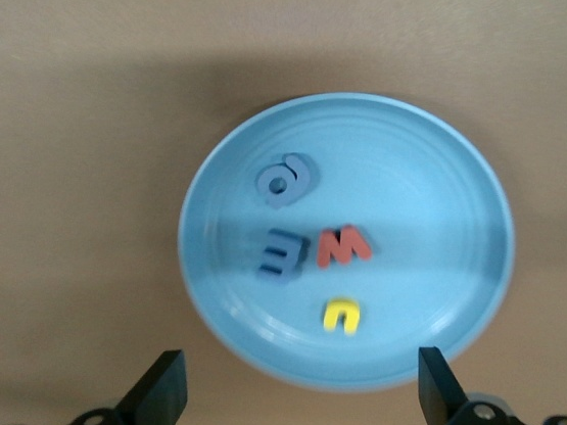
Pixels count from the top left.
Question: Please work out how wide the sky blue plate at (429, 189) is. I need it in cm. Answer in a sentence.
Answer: Edge to edge, the sky blue plate at (429, 189) spans 19.5 cm.

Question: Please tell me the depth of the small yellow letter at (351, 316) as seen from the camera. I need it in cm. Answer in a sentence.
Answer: The estimated depth of the small yellow letter at (351, 316) from the camera is 26.5 cm.

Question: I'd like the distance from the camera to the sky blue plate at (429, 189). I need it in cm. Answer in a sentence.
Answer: The sky blue plate at (429, 189) appears at a camera distance of 23.5 cm.

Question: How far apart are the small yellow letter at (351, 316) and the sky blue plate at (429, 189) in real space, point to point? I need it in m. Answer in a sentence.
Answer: The small yellow letter at (351, 316) and the sky blue plate at (429, 189) are 0.099 m apart.

